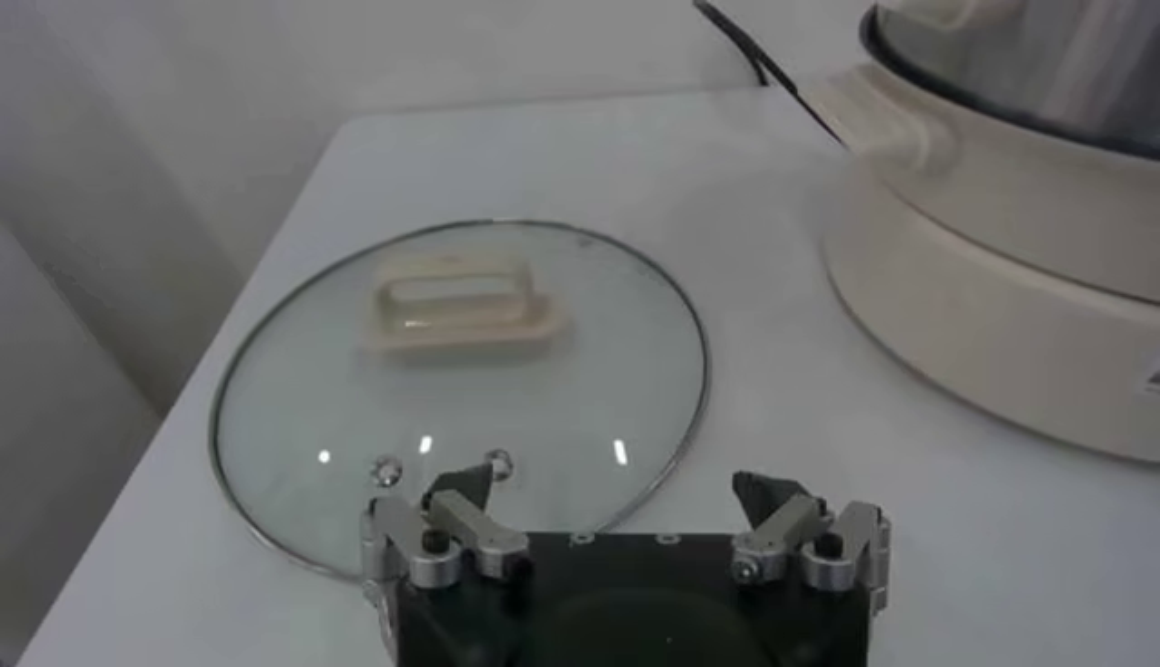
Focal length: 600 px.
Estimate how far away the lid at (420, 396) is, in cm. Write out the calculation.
Physical size ~ 26.7 cm
Opposite edges: (212, 438), (704, 341)
Size in the image = sqrt((704 - 212)**2 + (438 - 341)**2) = 501 px
Distance = focal length * physical size / size in the image = 600 * 26.7 / 501 = 32.0 cm
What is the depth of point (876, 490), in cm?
27.2
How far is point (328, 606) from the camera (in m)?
0.243
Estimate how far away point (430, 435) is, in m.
0.299
